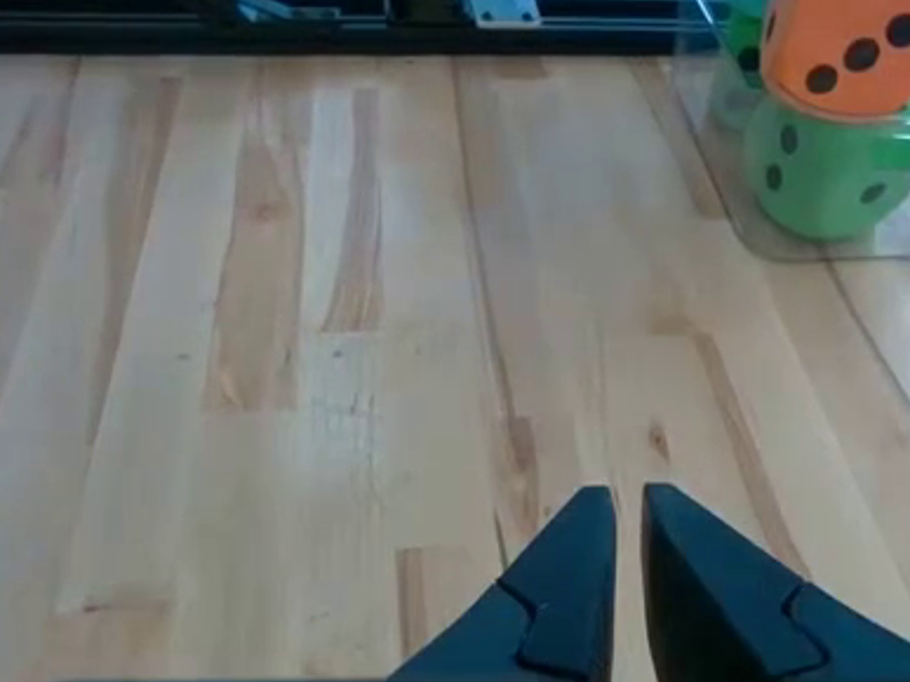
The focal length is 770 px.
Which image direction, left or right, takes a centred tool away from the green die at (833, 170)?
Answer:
left
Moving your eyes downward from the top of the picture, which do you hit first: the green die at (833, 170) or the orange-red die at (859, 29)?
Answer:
the orange-red die
